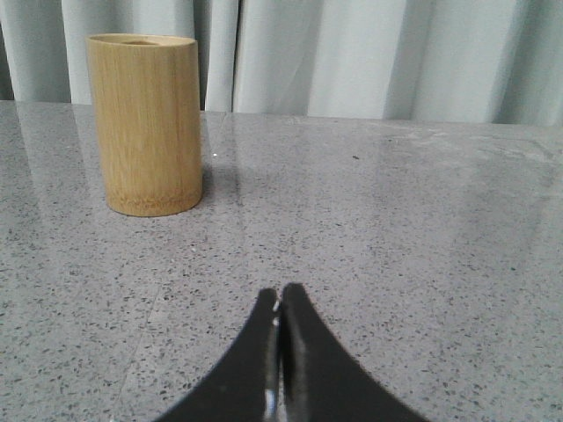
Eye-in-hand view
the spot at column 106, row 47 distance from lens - 280 mm
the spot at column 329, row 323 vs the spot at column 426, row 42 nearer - the spot at column 329, row 323
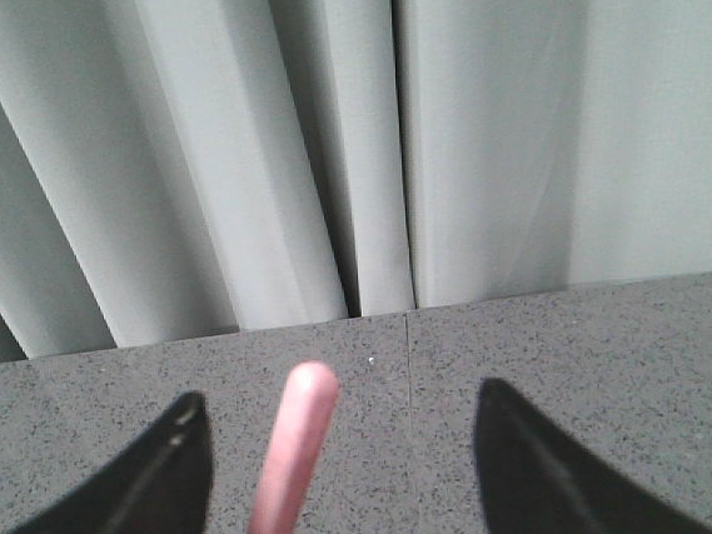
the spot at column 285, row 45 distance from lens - 381 mm
